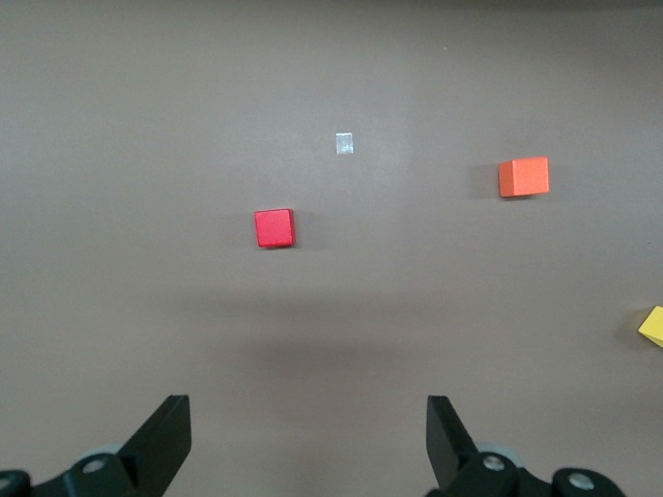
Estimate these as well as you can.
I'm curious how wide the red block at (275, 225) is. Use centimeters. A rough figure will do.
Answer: 5 centimeters
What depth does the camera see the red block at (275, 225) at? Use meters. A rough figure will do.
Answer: 0.54 meters
